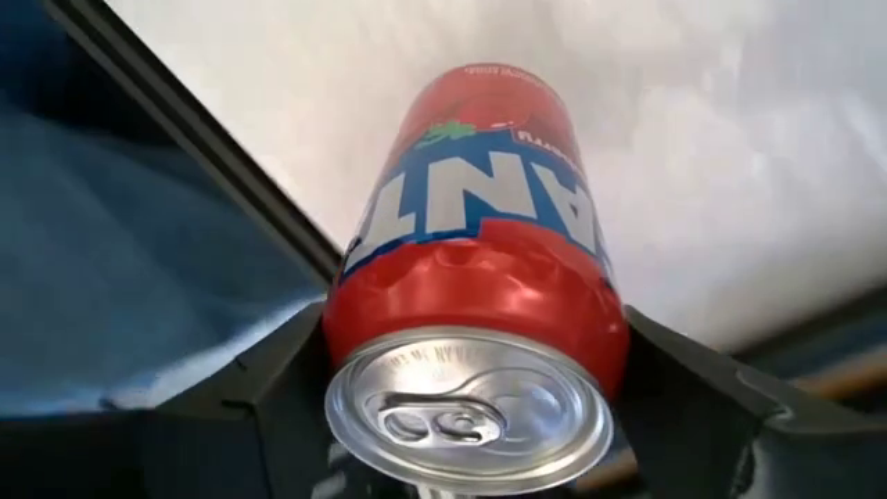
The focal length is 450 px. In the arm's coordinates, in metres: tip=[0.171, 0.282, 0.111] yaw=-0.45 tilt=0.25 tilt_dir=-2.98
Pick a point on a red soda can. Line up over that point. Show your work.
Red soda can: at (477, 264)
Spot straight below the gripper: (486, 324)
Gap right in the image ≈ -0.001 m
Gap up in the image ≈ 0.029 m
Image right, in the arm's axes = (cos(yaw), sin(yaw)) = (cos(-0.45), sin(-0.45)) = (0.900, -0.435)
Image up, in the arm's axes = (-sin(yaw), cos(yaw)) = (0.435, 0.900)
Move = gap right × image right + gap up × image up = -0.001 × (0.900, -0.435) + 0.029 × (0.435, 0.900) = (0.012, 0.027) m
Goal = tip + move = (0.171, 0.282) + (0.012, 0.027) = (0.183, 0.309) m
Length of the move = √(0.012² + 0.027²) = 0.030 m
Lined up already (within 0.02 m)? 0.030 ≥ 0.02, so no
